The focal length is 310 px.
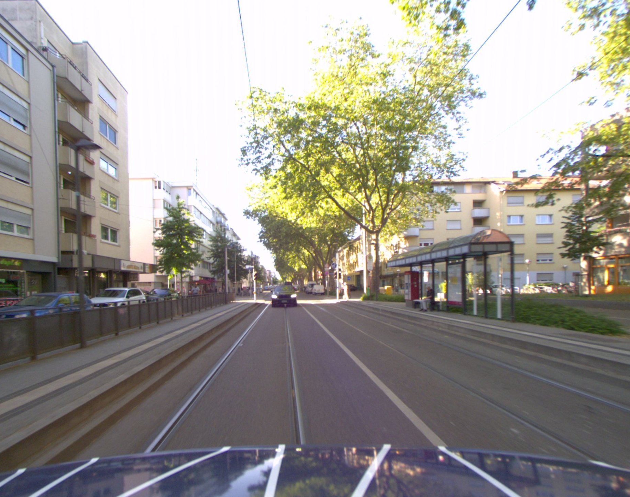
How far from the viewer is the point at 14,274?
14.4m

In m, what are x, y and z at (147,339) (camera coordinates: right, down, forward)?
(-4.72, 2.52, 8.02)

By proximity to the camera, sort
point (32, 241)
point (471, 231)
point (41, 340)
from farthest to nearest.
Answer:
point (471, 231), point (32, 241), point (41, 340)

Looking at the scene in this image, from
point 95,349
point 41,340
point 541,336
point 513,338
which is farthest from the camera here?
point 541,336

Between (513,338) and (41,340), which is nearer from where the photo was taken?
(41,340)

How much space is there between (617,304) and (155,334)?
20.1 metres

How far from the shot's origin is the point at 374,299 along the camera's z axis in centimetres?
2601

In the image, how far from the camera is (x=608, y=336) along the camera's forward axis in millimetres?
9040

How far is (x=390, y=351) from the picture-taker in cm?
784

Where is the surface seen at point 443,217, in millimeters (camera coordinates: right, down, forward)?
(18620, -4207, 49450)

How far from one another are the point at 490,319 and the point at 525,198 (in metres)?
43.8

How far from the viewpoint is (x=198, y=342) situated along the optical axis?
24.0ft

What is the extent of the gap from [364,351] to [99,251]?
2196 cm

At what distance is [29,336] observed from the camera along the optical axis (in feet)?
16.3

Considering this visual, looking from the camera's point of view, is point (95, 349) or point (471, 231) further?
point (471, 231)

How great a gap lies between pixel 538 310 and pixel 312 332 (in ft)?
24.5

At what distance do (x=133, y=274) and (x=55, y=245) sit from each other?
29.1 feet

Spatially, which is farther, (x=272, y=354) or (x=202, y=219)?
(x=202, y=219)

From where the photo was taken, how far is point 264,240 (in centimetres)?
4996

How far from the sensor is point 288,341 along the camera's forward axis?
9377mm

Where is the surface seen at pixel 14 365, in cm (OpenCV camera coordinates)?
(-514, 197, 458)

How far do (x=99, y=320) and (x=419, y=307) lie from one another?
47.9 ft

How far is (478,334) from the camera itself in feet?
27.7
